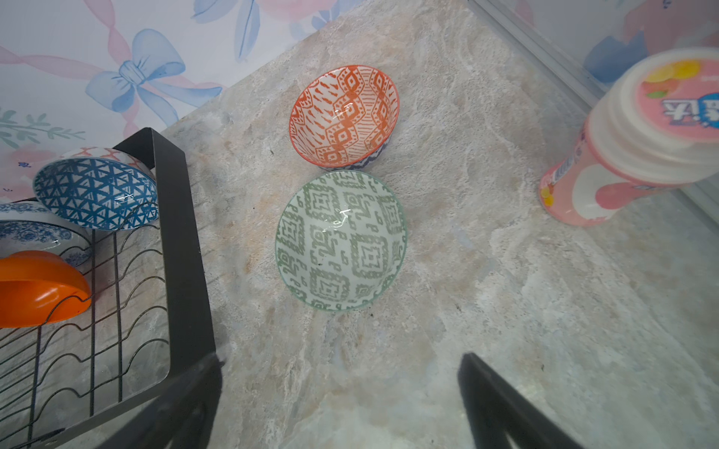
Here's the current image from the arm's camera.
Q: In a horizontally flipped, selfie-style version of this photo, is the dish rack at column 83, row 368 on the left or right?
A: right
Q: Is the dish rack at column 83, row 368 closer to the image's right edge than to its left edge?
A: no
